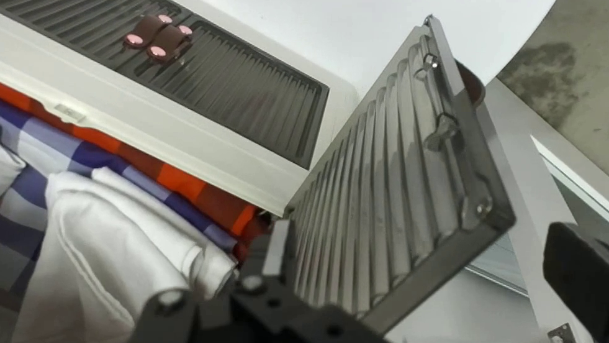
Q1. what is distance of the spot at pixel column 303, row 138 to the camera
[millimeters]
A1. 489

Q2. Compute the depth of the spot at pixel column 167, row 331 in camera coordinates. [millimeters]
A2. 98

Q3. What's the distance between the spot at pixel column 154, row 304 and the spot at pixel column 303, row 138? [millimeters]
A3. 390

Q4. From this vantage point, how far off is the spot at pixel column 349, row 99? [millimeters]
A4. 618

Q5. Ranking the spot at pixel column 32, row 186 and the spot at pixel column 154, row 304 by distance from the camera, which comes out farther?
A5. spot at pixel column 32, row 186

Q6. I'm wondering how far the spot at pixel column 555, row 247 is from the spot at pixel column 552, row 43. [millimeters]
A6. 1376

Q7. Distance from the spot at pixel column 349, row 99 to the spot at pixel column 167, row 331? [millimeters]
A7. 544

